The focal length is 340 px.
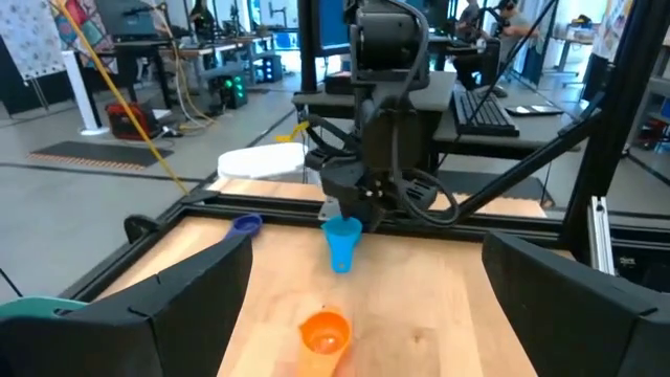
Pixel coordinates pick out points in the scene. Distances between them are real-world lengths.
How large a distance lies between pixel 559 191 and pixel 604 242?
2211 mm

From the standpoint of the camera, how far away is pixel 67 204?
100.55 inches

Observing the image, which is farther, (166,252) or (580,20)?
(580,20)

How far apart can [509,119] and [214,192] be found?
0.793 m

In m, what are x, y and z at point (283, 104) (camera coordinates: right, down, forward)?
(-0.843, -1.357, 5.245)

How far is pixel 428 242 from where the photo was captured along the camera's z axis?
60.7cm

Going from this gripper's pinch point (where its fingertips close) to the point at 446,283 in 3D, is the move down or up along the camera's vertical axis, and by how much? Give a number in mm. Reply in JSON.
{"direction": "down", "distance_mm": 119}

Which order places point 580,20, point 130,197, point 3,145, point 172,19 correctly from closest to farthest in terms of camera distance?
point 130,197 → point 3,145 → point 172,19 → point 580,20

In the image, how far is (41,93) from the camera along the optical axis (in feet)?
15.621

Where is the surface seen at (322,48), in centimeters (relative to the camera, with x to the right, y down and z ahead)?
(-3.9, -38.3, 90.6)

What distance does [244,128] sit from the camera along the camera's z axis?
4221 millimetres

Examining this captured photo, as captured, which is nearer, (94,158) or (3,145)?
(94,158)

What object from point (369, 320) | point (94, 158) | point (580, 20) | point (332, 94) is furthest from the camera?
point (580, 20)

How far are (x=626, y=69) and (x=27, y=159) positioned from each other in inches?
180.27

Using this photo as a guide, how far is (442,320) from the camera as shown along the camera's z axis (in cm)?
44.9

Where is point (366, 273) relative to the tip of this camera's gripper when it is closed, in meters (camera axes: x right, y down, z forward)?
(0.036, 0.110, 0.425)

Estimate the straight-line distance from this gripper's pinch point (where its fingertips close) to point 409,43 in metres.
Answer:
0.301

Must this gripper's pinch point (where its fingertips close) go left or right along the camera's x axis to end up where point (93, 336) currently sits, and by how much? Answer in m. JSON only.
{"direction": "left", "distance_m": 0.045}

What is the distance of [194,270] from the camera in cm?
7.7

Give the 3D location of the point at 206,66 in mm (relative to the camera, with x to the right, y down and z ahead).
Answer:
(-1972, -1889, 5079)

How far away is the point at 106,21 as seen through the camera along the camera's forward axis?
12.377 feet

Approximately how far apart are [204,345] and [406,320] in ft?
1.361

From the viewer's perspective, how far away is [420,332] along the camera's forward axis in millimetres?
434

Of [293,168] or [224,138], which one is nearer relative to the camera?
[293,168]

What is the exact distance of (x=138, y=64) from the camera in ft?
14.072

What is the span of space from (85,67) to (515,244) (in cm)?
508.8

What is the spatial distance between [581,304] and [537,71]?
5970 mm
